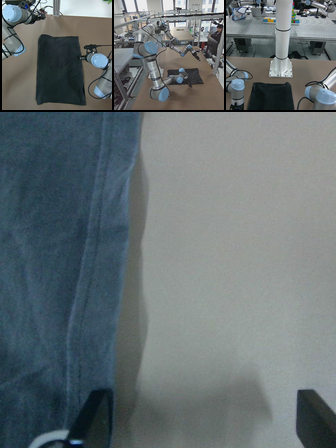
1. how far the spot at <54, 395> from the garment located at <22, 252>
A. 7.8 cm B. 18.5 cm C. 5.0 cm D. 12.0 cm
A
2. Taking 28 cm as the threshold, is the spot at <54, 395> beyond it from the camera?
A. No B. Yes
A
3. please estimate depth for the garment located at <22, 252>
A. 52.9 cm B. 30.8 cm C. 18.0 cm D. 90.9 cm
C
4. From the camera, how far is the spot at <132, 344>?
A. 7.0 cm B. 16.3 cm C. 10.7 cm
B
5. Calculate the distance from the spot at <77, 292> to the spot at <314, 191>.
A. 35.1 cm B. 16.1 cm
B
